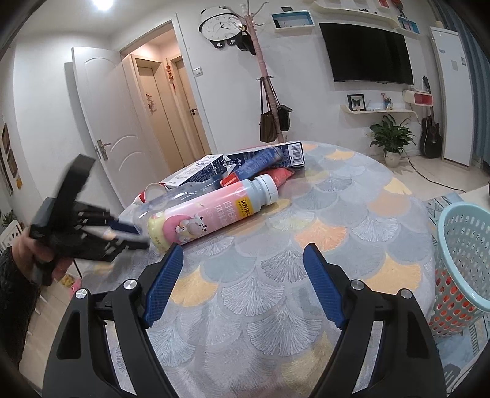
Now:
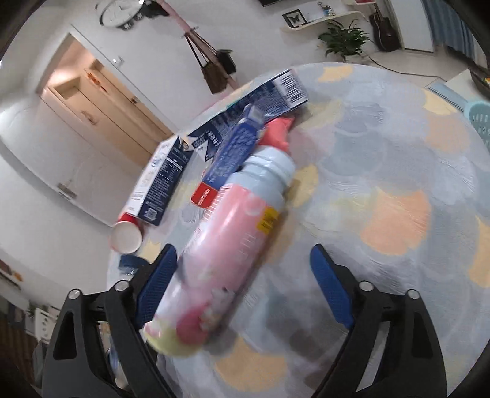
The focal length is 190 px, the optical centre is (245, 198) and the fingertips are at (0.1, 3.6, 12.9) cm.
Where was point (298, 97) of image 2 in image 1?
[298, 160]
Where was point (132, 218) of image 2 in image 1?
[168, 187]
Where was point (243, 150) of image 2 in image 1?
[252, 173]
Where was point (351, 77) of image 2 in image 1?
[348, 160]
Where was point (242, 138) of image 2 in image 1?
[254, 164]
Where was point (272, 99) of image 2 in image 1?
[283, 156]
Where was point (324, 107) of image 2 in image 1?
[315, 173]
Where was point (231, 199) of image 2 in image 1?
[235, 188]
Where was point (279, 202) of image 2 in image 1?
[257, 206]
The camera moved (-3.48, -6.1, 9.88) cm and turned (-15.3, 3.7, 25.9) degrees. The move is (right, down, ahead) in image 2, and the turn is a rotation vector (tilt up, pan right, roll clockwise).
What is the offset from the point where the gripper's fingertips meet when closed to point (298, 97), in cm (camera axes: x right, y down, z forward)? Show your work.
Same point in image 1: (298, 160)
Lens distortion: too large to triangulate
Depth ≈ 15.9 cm
Right of the camera ≈ 5.1 cm
Down from the camera ≈ -9.8 cm
Offset = (right, down, depth) − fingertips = (5.1, -9.8, 15.9) − (0.1, 3.6, 12.9) = (5.0, -13.4, 3.0) cm
Between the fingers? no
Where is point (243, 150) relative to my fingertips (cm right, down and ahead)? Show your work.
Same point in image 1: (252, 173)
Lens distortion: small
Corrected for the turn = (252, 173) rotated by (15.3, -3.7, -25.9) degrees = (216, 122)
Disparity in y = 122 − 150 = -28 px
Pixels from centre = 122 − 198 = -76 px
Depth = (focal length × move down − pixels from centre × move ahead) / disparity = (190 × (-6.1) − (-76) × 9.88) / (-28) = (-1159 − (-750.88)) / (-28) = -408.12 / (-28) = 14.6 cm
Right of the camera = (x − centre x) × depth / focal length = (243 − 245) × 14.6 / 190 = -0.2 cm
Down from the camera = (y − centre y) × depth / focal length = (150 − 198) × 14.6 / 190 = -3.7 cm
Offset = (right, down, depth) − fingertips = (-0.2, -3.7, 14.6) − (0.1, 3.6, 12.9) = (-0.3, -7.3, 1.7) cm
Between the fingers? no
